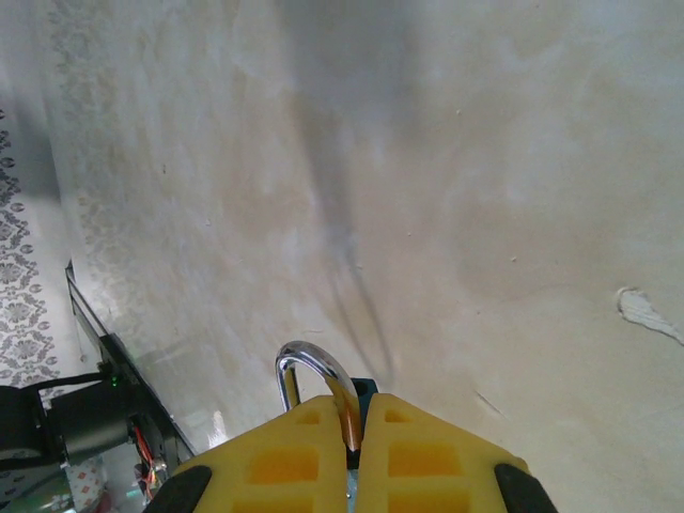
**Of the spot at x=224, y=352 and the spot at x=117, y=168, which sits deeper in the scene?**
the spot at x=117, y=168

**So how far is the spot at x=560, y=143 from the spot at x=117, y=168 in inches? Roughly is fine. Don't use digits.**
twelve inches

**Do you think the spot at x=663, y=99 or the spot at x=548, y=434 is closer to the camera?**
the spot at x=663, y=99

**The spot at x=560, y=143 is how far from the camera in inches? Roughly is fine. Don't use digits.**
three inches

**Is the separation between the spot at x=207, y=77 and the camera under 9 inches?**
yes

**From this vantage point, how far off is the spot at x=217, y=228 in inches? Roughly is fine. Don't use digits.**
eight inches

